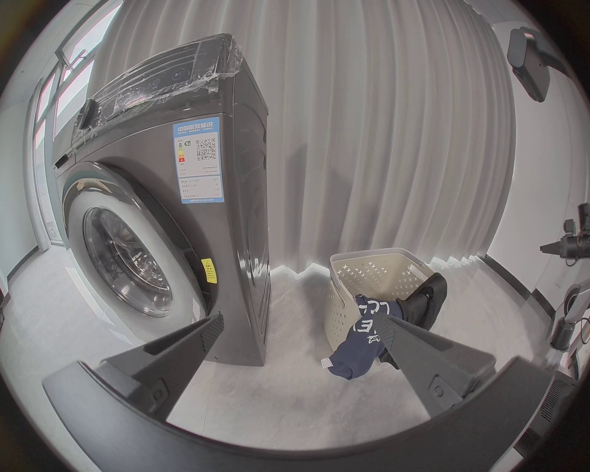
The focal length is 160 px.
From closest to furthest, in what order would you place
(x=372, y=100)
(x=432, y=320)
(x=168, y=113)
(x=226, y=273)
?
(x=168, y=113), (x=226, y=273), (x=432, y=320), (x=372, y=100)

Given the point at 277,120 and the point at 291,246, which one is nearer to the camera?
the point at 277,120

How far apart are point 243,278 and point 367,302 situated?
0.914 ft

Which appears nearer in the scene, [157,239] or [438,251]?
[157,239]

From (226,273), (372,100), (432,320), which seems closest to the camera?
(226,273)

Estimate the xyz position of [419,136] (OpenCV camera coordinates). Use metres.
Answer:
(0.659, -0.528, 0.624)

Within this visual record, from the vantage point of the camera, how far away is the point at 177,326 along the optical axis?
288mm

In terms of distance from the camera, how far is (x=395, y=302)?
36.1 cm

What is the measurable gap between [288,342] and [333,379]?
22.9cm

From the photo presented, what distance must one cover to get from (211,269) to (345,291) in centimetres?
32.7

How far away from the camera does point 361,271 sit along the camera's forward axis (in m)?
0.619

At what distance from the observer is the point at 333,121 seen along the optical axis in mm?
653

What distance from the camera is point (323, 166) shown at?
2.460ft

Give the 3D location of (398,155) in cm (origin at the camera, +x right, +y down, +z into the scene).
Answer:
(53.1, -41.3, 68.2)

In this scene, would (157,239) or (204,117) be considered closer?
(204,117)

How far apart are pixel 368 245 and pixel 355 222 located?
0.592ft

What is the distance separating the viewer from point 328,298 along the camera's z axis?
0.565 metres

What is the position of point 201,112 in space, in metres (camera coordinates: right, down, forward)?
(-0.114, -0.150, 0.148)

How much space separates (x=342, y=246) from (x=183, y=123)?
866 mm

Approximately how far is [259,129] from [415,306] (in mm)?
647

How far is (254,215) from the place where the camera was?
358mm

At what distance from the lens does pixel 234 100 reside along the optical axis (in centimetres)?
16.5

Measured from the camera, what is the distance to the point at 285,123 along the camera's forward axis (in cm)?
64.8
